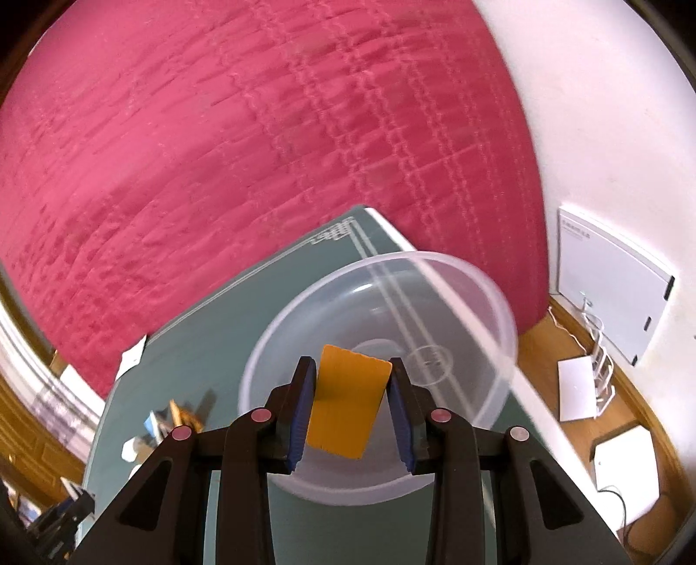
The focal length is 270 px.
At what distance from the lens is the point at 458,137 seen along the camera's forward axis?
0.477 m

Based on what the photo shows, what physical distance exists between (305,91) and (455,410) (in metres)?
0.537

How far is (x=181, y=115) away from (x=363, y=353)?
54.2 centimetres

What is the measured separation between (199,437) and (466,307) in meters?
0.214

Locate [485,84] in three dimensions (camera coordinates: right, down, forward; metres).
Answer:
(0.312, -0.479, 0.411)

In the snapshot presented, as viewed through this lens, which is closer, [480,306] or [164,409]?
[480,306]

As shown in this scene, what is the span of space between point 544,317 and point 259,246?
103.8 cm

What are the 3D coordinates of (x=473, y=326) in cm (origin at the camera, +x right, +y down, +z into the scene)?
(10.1, 2.6, 20.1)

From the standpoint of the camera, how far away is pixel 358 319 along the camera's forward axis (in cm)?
27.0

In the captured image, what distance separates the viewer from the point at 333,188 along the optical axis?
1.654 feet

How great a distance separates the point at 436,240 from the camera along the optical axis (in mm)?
589

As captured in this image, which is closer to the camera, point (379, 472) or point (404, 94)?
point (379, 472)

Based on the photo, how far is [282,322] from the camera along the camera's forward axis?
0.271m

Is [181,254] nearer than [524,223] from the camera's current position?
Yes

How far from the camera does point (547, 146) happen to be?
1.556ft

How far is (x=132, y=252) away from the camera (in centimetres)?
47.0

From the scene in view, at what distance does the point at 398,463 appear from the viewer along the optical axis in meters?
0.147
